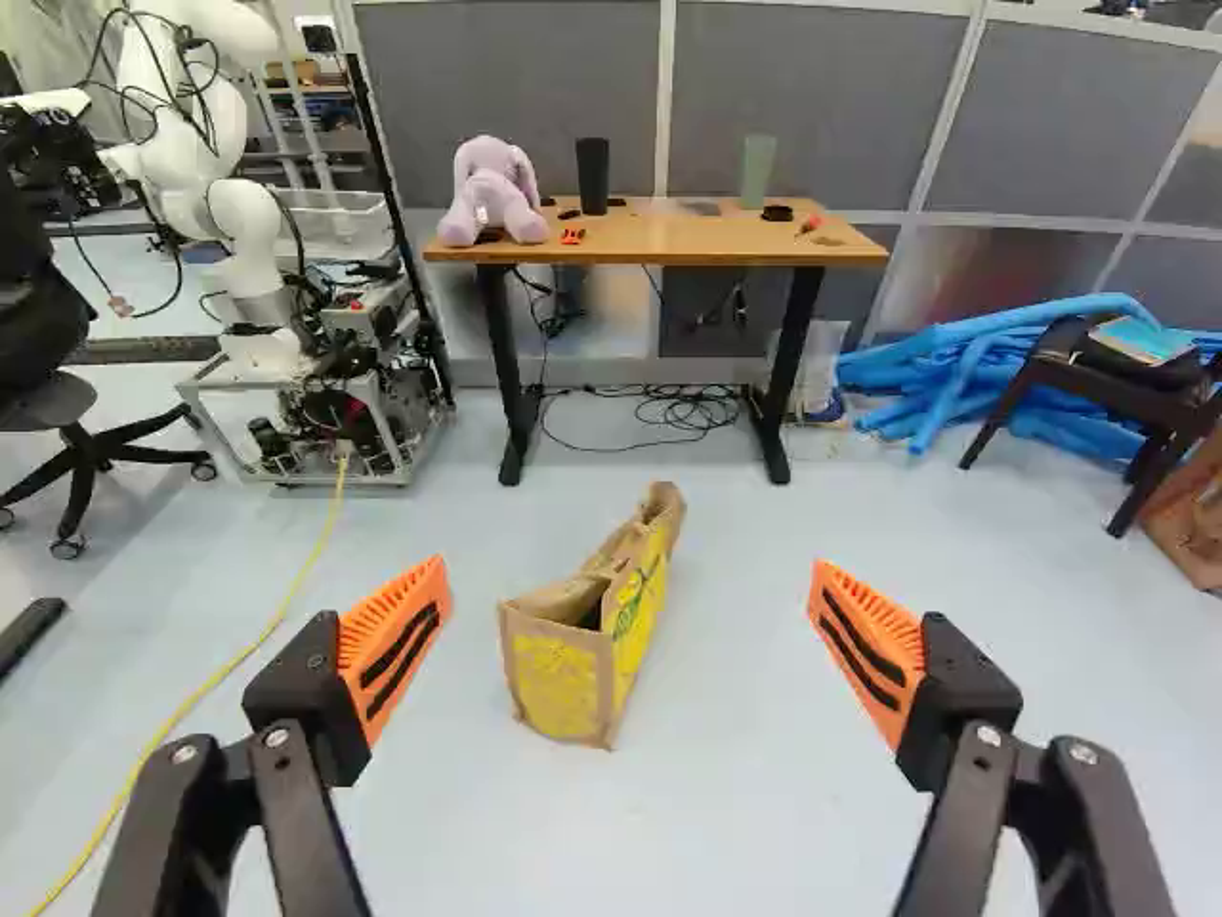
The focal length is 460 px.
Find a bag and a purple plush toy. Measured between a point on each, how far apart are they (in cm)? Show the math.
Bag: pixel (589, 648), depth ≈ 73.6 cm
Purple plush toy: pixel (491, 190), depth ≈ 98.2 cm
Gap in the image plane ≈ 92.0 cm
Depth gap = 98.2 - 73.6 = 24.6 cm
Total distance = sqrt(gap in the image plane^2 + depth gap^2) = sqrt(92.0^2 + 24.6^2) = 95.2 cm
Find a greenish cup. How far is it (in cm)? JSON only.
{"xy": [757, 170], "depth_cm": 130.8}
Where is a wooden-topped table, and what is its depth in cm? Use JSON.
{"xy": [669, 239], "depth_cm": 108.5}
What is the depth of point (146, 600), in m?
1.134
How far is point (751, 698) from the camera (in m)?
0.975
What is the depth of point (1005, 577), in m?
1.203
